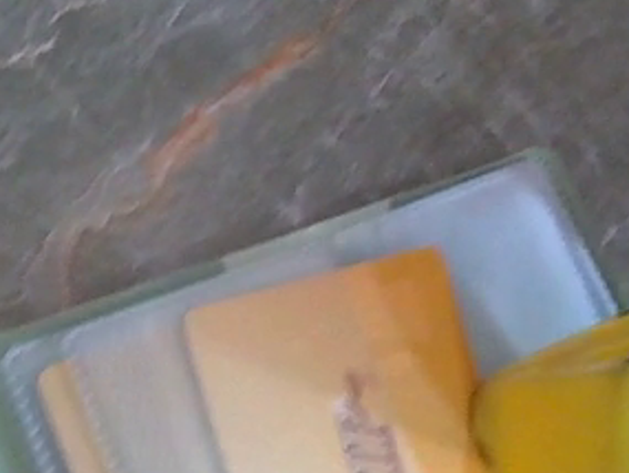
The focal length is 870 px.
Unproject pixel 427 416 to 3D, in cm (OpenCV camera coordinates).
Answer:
(2.1, 3.3, 15.8)

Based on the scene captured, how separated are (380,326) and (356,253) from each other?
22mm

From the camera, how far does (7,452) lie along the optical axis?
13.1 cm

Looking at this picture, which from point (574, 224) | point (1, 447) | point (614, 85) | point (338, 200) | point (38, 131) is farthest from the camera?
point (614, 85)

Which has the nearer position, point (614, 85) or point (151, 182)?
point (151, 182)

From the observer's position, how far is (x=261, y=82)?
0.181m

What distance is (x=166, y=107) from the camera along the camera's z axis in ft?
0.548

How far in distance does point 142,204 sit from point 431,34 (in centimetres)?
9.3

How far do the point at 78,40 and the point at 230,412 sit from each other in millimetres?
73

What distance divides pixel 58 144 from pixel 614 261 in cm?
14.5

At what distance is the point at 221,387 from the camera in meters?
0.142

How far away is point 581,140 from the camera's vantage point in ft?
0.766

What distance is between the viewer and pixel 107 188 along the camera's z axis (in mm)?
155

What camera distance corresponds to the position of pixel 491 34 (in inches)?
8.91

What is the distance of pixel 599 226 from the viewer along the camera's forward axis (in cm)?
22.7

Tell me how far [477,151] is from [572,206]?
0.107 ft

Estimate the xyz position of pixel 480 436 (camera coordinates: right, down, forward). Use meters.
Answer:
(0.032, 0.038, 0.163)

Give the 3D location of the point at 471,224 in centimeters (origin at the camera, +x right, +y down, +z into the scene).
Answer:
(3.5, -0.3, 19.0)

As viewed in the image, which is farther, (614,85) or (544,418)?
(614,85)

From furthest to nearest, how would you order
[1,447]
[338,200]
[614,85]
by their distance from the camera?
[614,85]
[338,200]
[1,447]

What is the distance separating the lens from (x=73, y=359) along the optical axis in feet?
0.439

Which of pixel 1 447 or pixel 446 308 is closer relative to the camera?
pixel 1 447

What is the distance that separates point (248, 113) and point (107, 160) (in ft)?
0.107
